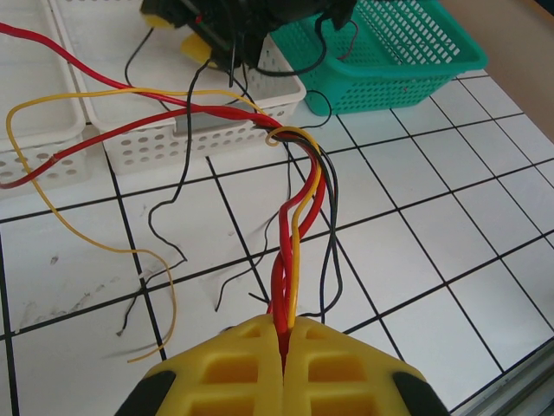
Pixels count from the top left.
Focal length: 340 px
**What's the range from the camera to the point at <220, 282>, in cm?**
31.6

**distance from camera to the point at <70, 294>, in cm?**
27.9

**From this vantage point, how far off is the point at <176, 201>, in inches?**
13.7

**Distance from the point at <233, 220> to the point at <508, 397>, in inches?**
12.6

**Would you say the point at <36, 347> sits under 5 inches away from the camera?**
No.

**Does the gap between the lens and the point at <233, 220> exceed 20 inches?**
No.

